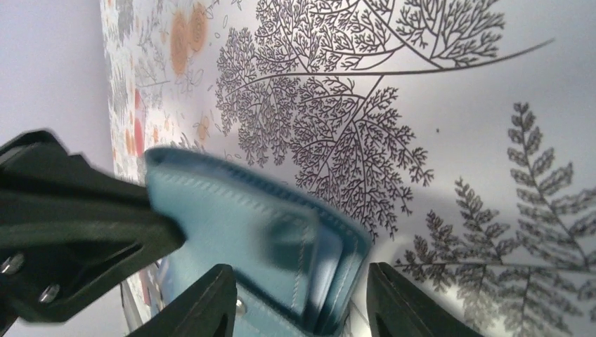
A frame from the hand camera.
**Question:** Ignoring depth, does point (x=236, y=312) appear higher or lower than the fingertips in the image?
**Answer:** lower

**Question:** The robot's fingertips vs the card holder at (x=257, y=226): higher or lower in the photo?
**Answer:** lower

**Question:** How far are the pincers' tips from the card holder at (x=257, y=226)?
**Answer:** 0.9 in

